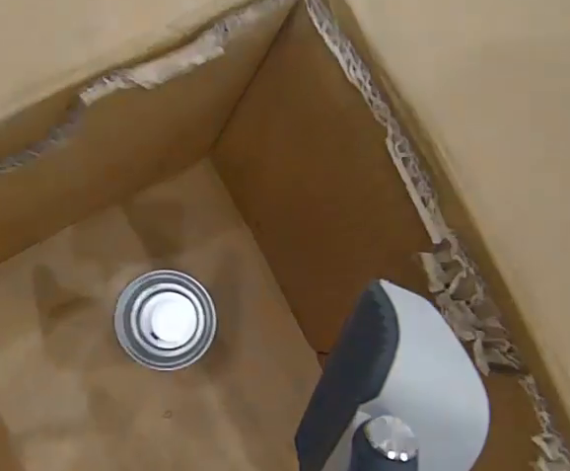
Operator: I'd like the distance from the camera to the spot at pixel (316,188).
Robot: Around 23.5 cm.
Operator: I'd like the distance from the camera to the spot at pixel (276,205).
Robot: Around 27.3 cm.
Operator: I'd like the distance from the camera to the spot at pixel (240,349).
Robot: Around 29.9 cm.
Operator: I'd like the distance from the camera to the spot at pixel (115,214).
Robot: Around 28.7 cm.
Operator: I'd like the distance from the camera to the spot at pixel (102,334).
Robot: Around 27.3 cm.
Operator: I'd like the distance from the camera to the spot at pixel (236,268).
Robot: Around 30.7 cm.
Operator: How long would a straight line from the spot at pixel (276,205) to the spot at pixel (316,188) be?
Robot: I'd say 4.2 cm.
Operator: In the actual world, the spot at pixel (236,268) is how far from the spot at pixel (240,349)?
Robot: Somewhere around 5.0 cm.
